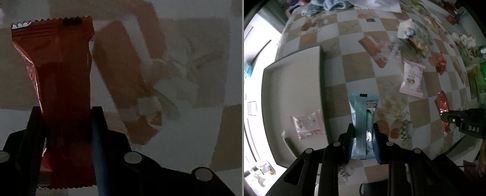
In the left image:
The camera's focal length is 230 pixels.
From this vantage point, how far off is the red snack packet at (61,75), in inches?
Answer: Roughly 3.8 in
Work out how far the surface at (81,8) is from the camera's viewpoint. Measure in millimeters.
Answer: Roughly 150 mm
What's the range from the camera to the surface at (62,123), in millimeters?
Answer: Roughly 103 mm
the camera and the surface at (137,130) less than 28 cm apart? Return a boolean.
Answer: True
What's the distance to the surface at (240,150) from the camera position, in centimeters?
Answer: Roughly 20.3 cm
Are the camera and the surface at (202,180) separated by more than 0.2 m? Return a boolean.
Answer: False
